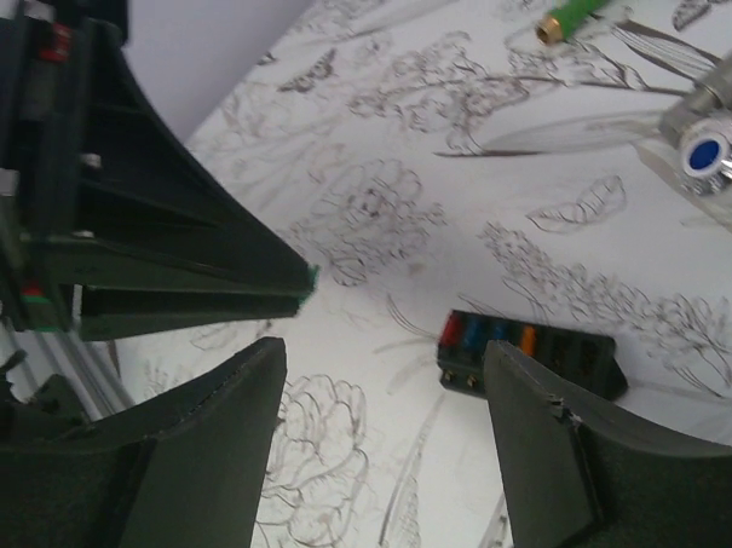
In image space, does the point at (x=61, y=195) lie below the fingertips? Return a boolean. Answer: false
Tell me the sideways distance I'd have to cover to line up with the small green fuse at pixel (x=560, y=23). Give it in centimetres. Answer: right 15.1 cm
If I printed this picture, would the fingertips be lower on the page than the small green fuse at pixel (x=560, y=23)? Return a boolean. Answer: true
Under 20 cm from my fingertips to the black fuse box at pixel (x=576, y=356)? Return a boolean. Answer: true
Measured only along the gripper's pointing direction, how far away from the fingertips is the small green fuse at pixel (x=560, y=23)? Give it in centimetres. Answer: 35.7 cm
